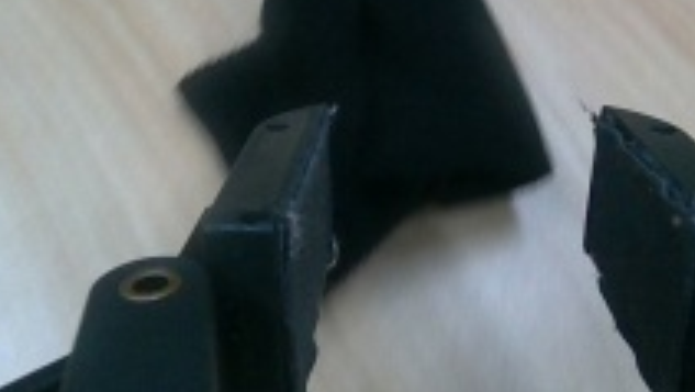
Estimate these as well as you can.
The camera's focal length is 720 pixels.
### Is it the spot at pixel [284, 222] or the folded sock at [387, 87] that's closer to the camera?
the spot at pixel [284, 222]

